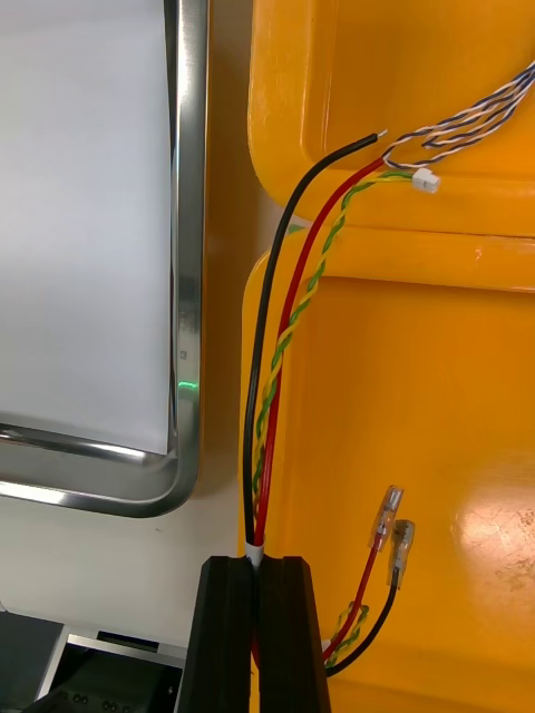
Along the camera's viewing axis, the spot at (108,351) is 0.227 m out.
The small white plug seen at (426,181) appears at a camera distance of 0.116 m.
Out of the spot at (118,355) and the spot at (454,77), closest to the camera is the spot at (454,77).
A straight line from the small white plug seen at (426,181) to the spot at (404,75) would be 0.082 m long.
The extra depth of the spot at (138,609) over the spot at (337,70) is 0.125 m.
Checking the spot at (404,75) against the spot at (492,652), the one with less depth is the spot at (404,75).
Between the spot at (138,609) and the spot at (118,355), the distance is 0.186 m.
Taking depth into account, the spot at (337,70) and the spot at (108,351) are 0.164 m apart.
